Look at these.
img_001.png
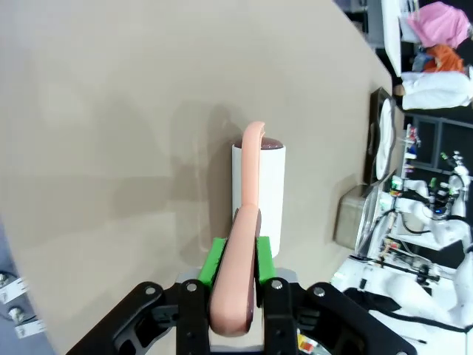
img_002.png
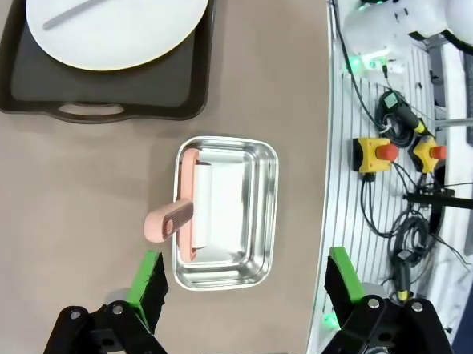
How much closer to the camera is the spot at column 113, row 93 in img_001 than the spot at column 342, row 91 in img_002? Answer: 49.1 centimetres
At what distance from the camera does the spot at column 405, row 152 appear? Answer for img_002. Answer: 72.2 centimetres
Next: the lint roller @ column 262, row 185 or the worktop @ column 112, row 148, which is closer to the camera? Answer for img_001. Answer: the worktop
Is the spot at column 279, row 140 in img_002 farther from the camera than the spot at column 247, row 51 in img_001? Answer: yep
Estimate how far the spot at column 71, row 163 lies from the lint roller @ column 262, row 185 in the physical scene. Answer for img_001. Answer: 13.5 centimetres
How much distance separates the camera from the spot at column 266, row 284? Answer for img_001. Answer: 10.7 centimetres
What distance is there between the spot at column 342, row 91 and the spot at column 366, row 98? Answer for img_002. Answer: 7.9 centimetres
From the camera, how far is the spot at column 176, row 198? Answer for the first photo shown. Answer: 19.6 centimetres
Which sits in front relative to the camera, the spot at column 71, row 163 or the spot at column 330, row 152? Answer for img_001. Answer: the spot at column 71, row 163
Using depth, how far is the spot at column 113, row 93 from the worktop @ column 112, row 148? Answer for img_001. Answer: 3.3 centimetres
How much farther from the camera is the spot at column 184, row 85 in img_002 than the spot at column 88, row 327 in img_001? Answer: 21.6 centimetres
